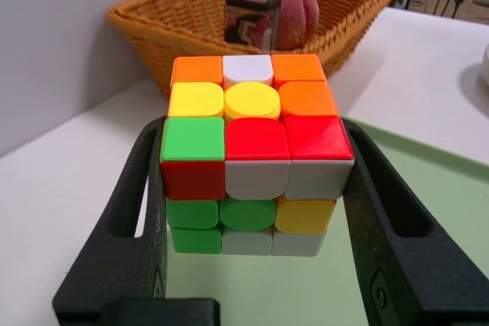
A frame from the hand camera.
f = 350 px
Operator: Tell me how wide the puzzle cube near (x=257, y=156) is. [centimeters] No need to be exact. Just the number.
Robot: 5
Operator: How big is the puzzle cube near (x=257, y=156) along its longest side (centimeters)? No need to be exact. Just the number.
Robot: 8
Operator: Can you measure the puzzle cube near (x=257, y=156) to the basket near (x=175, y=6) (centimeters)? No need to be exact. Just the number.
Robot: 32
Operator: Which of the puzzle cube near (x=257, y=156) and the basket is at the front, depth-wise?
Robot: puzzle cube
